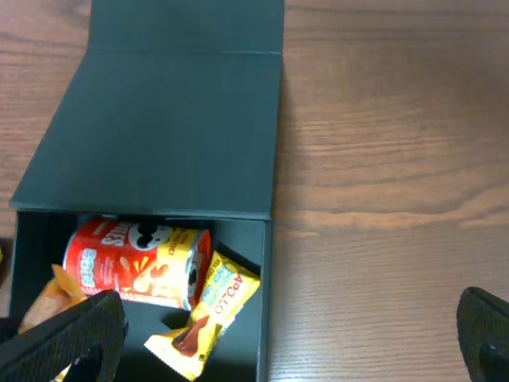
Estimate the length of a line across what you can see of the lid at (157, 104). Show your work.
Actual span ≈ 20.1 cm
Edge pixels: (62, 101), (277, 110)
Apparent span = √((277 − 62)² + (110 − 101)²) = 215 px
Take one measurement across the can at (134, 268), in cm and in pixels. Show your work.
Actual span ≈ 6.3 cm
Edge pixels: (130, 299), (142, 222)
Apparent span = √((142 − 130)² + (299 − 222)²) = 78 px
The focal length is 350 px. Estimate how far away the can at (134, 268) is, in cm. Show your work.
Distance = focal length × actual span ÷ apparent span = 350 × 6.3 ÷ 78 = 28.3 cm
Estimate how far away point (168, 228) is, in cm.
29.5
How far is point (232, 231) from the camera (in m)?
0.34
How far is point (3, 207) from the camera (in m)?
0.34
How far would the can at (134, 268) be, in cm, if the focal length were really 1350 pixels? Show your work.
Distance = focal length × actual span ÷ apparent span = 1350 × 6.3 ÷ 78 = 109.0 cm
